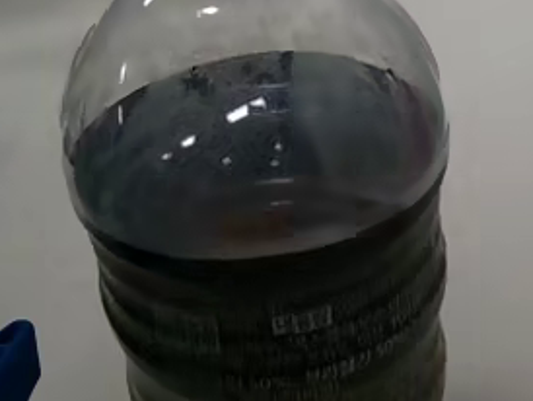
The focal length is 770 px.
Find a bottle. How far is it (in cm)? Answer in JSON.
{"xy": [255, 166], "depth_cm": 11.1}
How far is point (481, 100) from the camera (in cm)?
39.0
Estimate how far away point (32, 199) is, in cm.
33.8
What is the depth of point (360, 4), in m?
0.122
